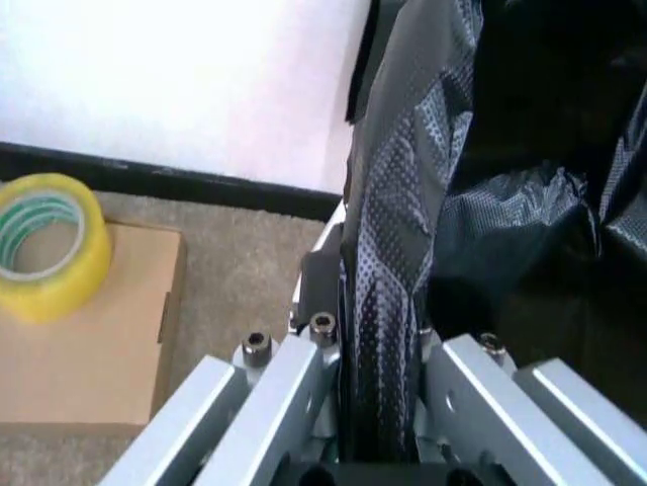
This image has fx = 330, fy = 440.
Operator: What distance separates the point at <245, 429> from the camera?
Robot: About 6.1 centimeters
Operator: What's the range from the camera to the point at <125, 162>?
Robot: About 46.3 centimeters
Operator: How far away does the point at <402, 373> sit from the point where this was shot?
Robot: About 8.0 centimeters
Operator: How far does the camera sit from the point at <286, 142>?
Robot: About 45.5 centimeters
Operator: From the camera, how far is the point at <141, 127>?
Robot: About 42.3 centimeters
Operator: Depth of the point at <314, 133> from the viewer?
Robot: About 44.7 centimeters
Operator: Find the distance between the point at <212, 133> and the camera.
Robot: About 43.6 centimeters
